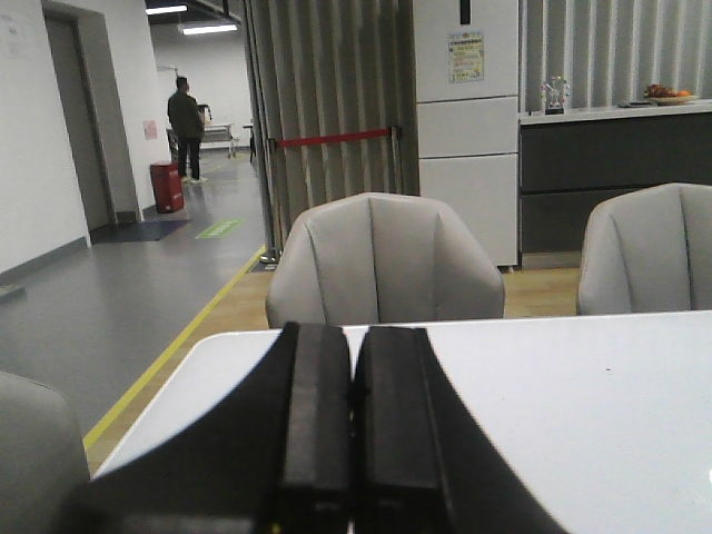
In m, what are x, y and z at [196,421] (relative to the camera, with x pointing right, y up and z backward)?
(-0.023, -0.026, -0.079)

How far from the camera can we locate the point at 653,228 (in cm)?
107.3

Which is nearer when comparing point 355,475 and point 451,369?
point 355,475

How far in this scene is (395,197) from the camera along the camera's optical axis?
1244mm

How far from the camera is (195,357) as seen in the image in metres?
0.853

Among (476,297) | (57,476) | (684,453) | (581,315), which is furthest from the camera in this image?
(476,297)

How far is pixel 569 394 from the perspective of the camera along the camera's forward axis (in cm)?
68.3

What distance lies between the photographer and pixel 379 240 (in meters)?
1.216

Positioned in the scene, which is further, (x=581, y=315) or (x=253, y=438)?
(x=581, y=315)

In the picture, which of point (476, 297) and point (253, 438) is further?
point (476, 297)

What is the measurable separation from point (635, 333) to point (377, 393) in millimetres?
855

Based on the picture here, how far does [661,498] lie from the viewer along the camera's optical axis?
0.501 meters

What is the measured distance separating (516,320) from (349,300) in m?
0.400

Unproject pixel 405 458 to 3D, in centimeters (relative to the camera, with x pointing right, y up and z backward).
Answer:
(0.7, -3.0, -7.6)

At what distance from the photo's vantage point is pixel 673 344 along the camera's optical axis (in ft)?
2.576

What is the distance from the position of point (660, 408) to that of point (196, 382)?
23.40 inches

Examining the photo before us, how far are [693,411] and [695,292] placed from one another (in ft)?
1.719

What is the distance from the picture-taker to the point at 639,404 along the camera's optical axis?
65.0 cm

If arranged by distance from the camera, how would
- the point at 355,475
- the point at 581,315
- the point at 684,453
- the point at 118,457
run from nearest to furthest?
the point at 355,475 → the point at 684,453 → the point at 118,457 → the point at 581,315

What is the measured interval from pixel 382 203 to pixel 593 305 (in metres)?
0.487

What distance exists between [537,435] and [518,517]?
1.970ft

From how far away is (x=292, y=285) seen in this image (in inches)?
43.84

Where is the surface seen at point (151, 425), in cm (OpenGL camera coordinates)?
(-25.0, -22.3, -66.9)
